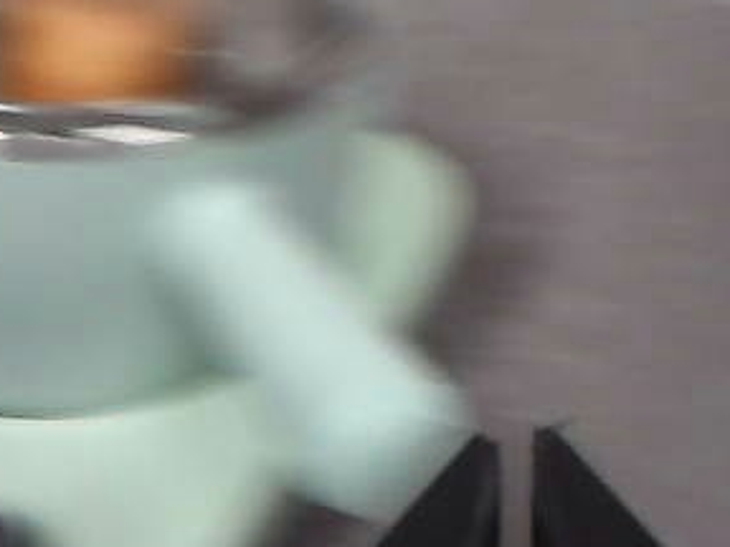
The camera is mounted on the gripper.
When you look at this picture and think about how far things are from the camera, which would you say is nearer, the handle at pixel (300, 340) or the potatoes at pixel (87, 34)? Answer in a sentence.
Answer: Comparing how far the handle at pixel (300, 340) and the potatoes at pixel (87, 34) are from the camera, the nearer is the handle.
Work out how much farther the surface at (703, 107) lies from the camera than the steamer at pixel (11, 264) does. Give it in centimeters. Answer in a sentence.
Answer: The front-to-back separation from the steamer at pixel (11, 264) back to the surface at (703, 107) is 29.0 centimeters.
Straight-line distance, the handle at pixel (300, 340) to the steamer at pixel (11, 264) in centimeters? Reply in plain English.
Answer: Straight-line distance, the handle at pixel (300, 340) to the steamer at pixel (11, 264): 7.4 centimeters.
